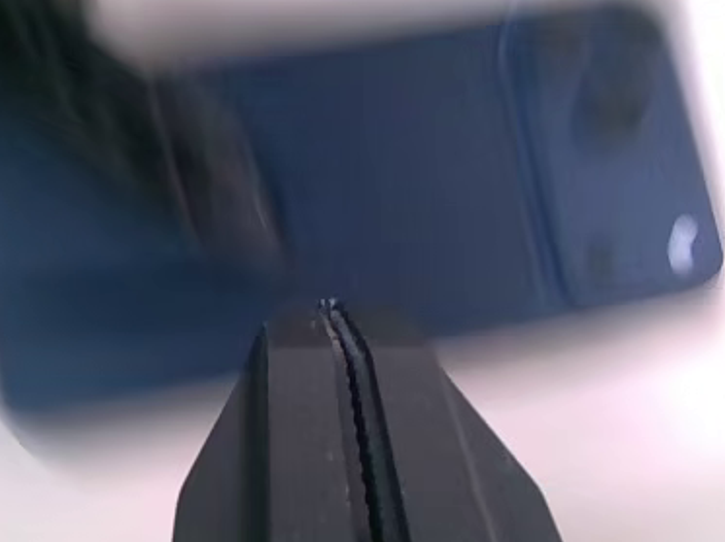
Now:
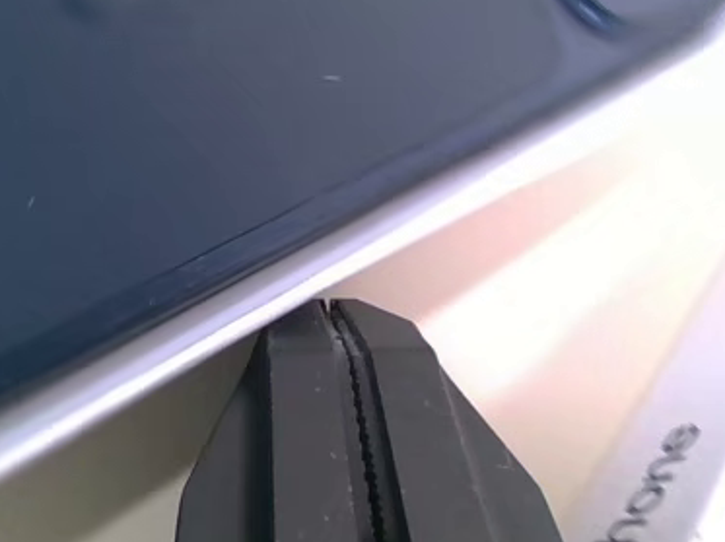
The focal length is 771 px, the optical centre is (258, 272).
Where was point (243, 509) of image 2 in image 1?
on the gripper
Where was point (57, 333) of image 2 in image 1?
moved
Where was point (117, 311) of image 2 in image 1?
moved
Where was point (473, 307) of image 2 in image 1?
out of view
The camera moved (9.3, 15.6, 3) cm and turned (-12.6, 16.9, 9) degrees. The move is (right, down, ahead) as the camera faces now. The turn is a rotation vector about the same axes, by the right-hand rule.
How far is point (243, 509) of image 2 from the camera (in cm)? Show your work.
In image 1: it moves with the camera, so can't triangulate
Estimated depth ≈ 6.3 cm
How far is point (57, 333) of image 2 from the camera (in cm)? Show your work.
In image 1: it moved, so can't triangulate
Estimated depth ≈ 7.7 cm
